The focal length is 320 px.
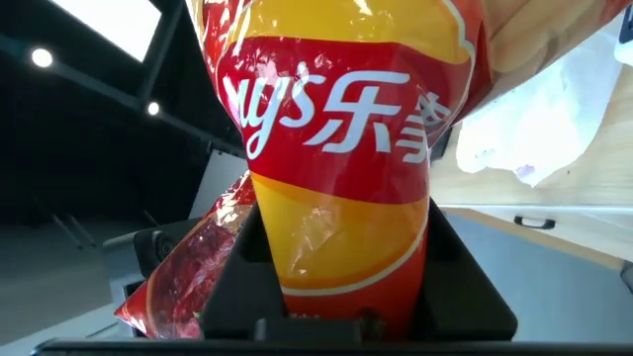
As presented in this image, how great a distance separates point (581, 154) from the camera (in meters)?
0.42

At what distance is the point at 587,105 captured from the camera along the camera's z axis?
39.5cm

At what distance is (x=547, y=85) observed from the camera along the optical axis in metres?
0.41

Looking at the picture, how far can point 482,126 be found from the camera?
47.4cm

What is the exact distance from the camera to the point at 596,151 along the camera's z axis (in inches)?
15.34

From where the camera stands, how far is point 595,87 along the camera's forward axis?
38.9cm

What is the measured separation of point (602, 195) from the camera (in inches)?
14.13

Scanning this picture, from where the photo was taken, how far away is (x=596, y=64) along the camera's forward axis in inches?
15.19
